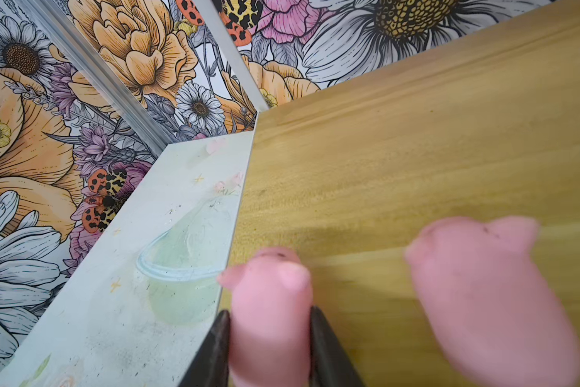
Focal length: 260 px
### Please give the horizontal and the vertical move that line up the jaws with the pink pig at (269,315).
0.0 inches right, then 0.5 inches up.

